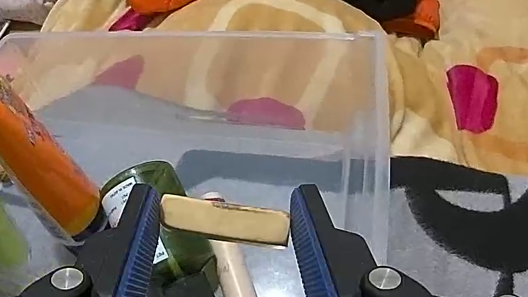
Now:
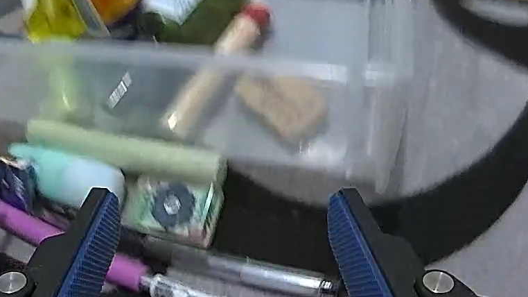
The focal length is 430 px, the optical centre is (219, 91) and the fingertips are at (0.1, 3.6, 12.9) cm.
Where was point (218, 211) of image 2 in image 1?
out of view
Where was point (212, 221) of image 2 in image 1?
out of view
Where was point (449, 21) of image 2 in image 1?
[424, 215]
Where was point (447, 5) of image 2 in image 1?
[423, 194]
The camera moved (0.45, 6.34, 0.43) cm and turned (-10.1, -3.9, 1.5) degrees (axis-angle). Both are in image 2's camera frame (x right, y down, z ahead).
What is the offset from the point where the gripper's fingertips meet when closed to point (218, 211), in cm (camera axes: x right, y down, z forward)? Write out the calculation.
In image 1: out of view, so can't triangulate
Depth by eye ≈ 17.5 cm
Right of the camera = (x − centre x) × depth ÷ focal length = (218 − 219) × 17.5 ÷ 430 = 0.0 cm
Down from the camera = (y − centre y) × depth ÷ focal length = (211 − 91) × 17.5 ÷ 430 = 4.9 cm
Offset = (right, down, depth) − fingertips = (0.0, 4.9, 17.5) − (0.1, 3.6, 12.9) = (-0.1, 1.3, 4.6) cm
If I closed now, would that point be between the fingertips? no
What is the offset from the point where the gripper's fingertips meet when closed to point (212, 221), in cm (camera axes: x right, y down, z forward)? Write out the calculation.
In image 1: out of view, so can't triangulate
Depth by eye ≈ 16.8 cm
Right of the camera = (x − centre x) × depth ÷ focal length = (212 − 219) × 16.8 ÷ 430 = -0.3 cm
Down from the camera = (y − centre y) × depth ÷ focal length = (221 − 91) × 16.8 ÷ 430 = 5.1 cm
Offset = (right, down, depth) − fingertips = (-0.3, 5.1, 16.8) − (0.1, 3.6, 12.9) = (-0.4, 1.5, 3.9) cm
If I closed now, would that point be between the fingertips? no
